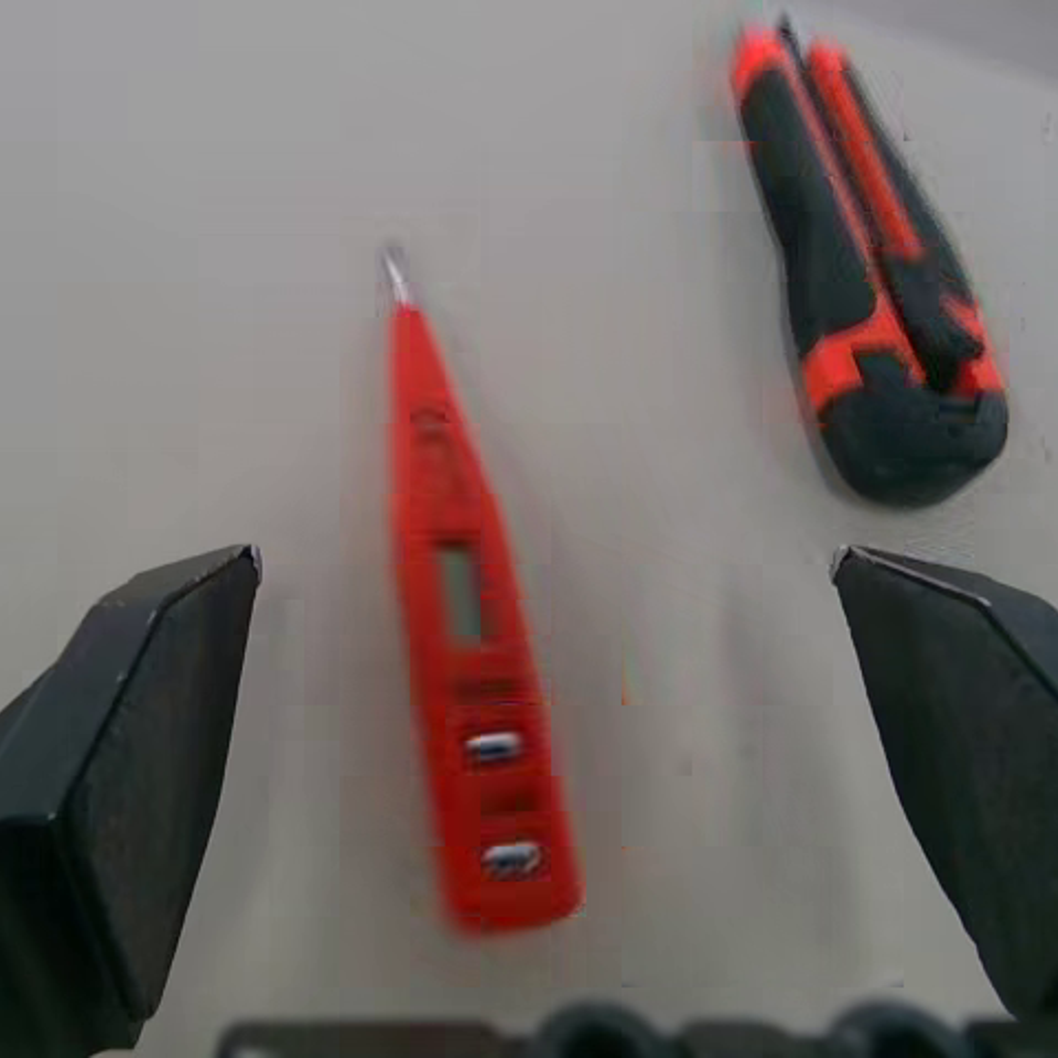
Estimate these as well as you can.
The breadth of the small orange tester screwdriver near (508, 858) is about 1.7 centimeters.
The distance between the camera and the orange-and-black screwdriver near (904, 386) comes out to 17.0 centimeters.
The distance of the orange-and-black screwdriver near (904, 386) from the small orange tester screwdriver near (508, 858) is about 12.1 centimeters.
The camera is separated from the small orange tester screwdriver near (508, 858) by 11.2 centimeters.
